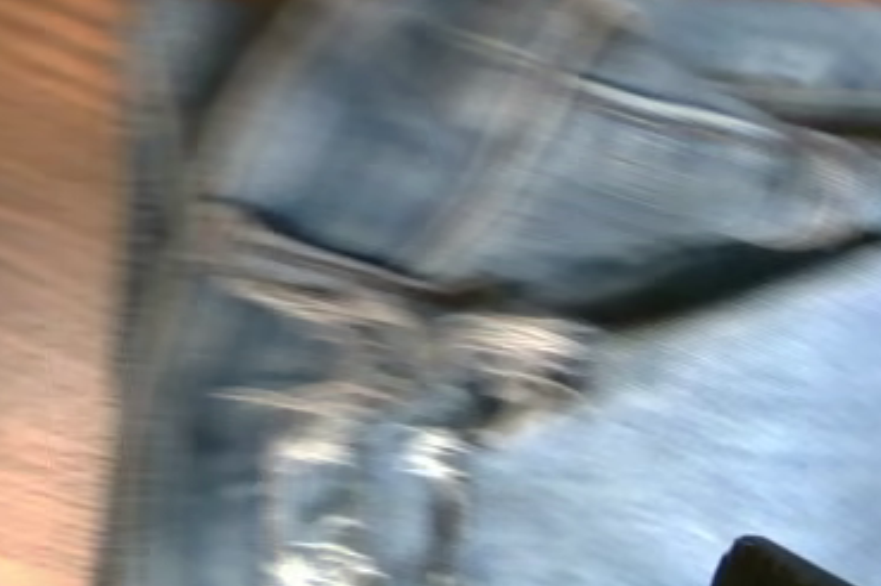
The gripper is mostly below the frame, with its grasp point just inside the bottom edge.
How far from the tips of my gripper is the hem seen at (375, 453)?
11.4 cm
